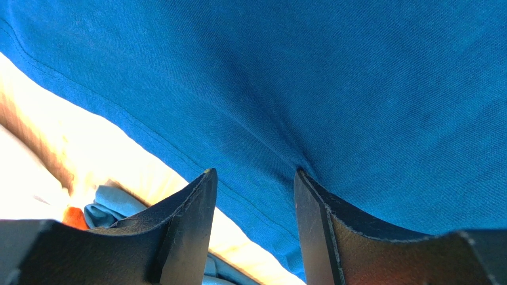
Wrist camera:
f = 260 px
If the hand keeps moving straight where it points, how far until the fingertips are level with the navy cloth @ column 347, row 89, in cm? Roughly 1.4 cm.
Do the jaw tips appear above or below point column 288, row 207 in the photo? In the photo, the jaw tips are above point column 288, row 207.
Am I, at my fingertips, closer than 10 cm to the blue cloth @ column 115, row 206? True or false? False
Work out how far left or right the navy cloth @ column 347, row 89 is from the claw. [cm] Around 4.2 cm right.
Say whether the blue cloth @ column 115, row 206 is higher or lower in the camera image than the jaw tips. The blue cloth @ column 115, row 206 is lower in the camera image.
